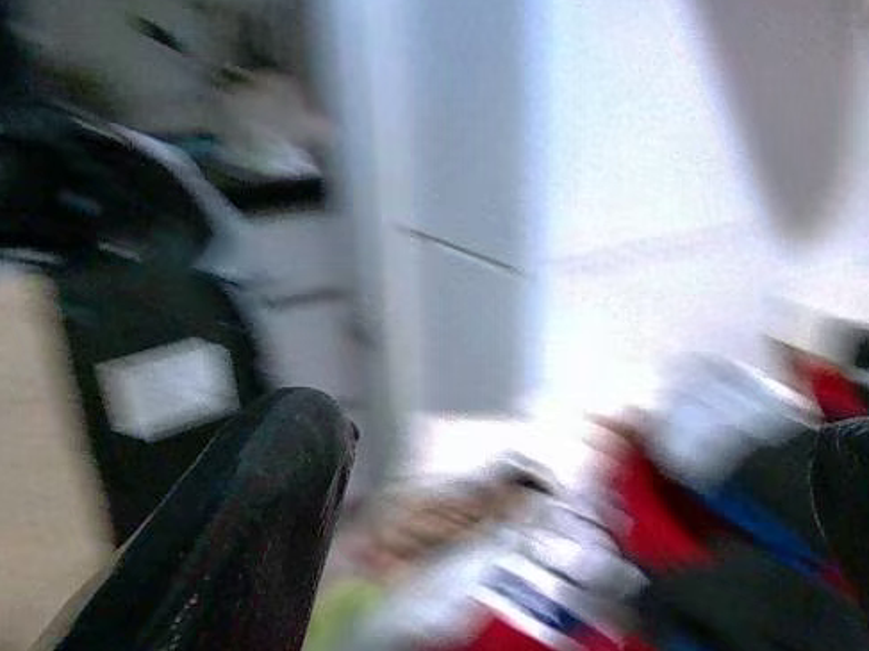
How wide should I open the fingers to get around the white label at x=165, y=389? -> Approx. 8.2 centimetres.
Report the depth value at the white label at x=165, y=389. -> Approx. 47.8 centimetres.
